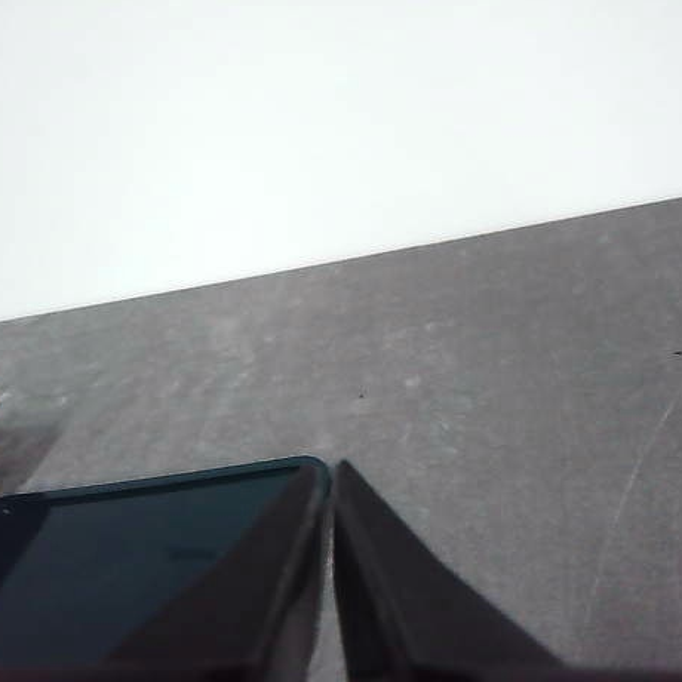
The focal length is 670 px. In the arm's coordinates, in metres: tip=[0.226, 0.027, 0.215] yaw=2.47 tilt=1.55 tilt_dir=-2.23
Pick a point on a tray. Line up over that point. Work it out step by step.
Tray: at (89, 564)
Where the gripper would land: below the picture
Offset right in the picture ≈ -0.203 m
Offset up in the picture ≈ 0.223 m
Picture right, in the arm's axes = (cos(yaw), sin(yaw)) = (cos(2.47), sin(2.47)) = (-0.783, 0.622)
Picture up, in the arm's axes = (-sin(yaw), cos(yaw)) = (-0.622, -0.783)
Move = offset right * picture right + offset up * picture up = -0.203 * (-0.783, 0.622) + 0.223 * (-0.622, -0.783) = (0.020, -0.301) m
Target = tip + move = (0.226, 0.027) + (0.020, -0.301) = (0.246, -0.274) m
Length of the move = sqrt(0.020^2 + (-0.301)^2) = 0.302 m
Already lined up (within 0.02 m)? 0.302 >= 0.02, so no
